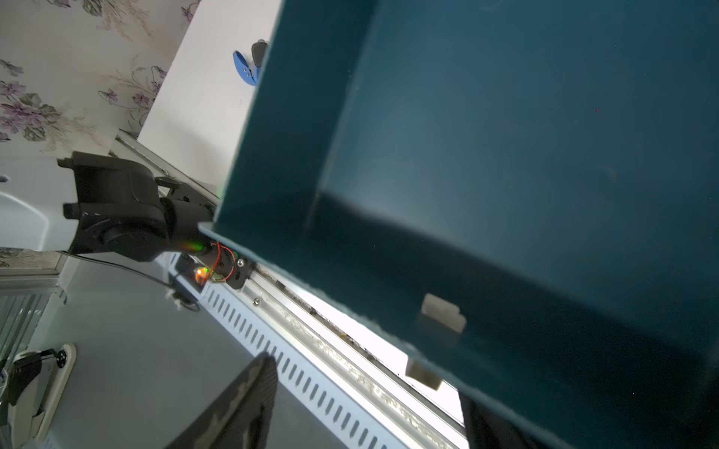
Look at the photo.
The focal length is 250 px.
(1) What's the z-distance of point 178,387 from the camera?
Solution: 33.7 cm
(2) Guess how far point 67,412 is from the lens.
Solution: 40.4 cm
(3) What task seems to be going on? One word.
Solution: Grasping
(4) Say the depth of point 346,355.
Solution: 27.2 cm
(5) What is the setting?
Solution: It is an indoor workspace with a white surface and floral wallpaper.
(6) Which one is farther, camera-wise: the spot located at 505,155 or the spot located at 311,384?
Solution: the spot located at 311,384
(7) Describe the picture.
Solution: A dark teal, open box-like container fills much of the tilted view, with black gripper fingers at the bottom edge, metal rails, a black and white robot arm part, and floral wallpaper behind.
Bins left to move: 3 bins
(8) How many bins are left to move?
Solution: There are 3 bins left to move.
